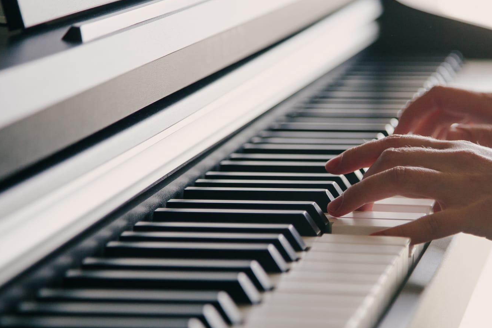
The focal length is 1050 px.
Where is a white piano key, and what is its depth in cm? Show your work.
Position in the image: (379, 215)
Edges: (327, 216), (425, 214)
Span in pixels = sqrt((425 - 327)**2 + (216 - 214)**2) = 98 px
Real span ~ 5.2 cm
Distance from the camera = focal length * real span / span in pixels = 1050 * 5.2 / 98 = 55.7 cm
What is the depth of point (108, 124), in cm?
49.8
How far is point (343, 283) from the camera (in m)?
0.47
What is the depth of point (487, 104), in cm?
66.7
